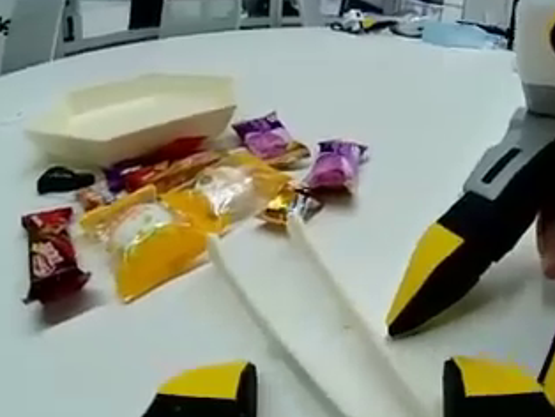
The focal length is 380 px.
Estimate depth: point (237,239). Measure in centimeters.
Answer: Somewhere near 20.1 centimeters.
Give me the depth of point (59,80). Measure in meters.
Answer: The camera is 0.611 meters from point (59,80).
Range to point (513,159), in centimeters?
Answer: Around 14.4 centimeters.
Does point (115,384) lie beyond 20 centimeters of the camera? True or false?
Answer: false
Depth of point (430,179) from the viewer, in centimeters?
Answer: I'd estimate 26.0 centimeters.
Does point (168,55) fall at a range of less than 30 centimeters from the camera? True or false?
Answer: false
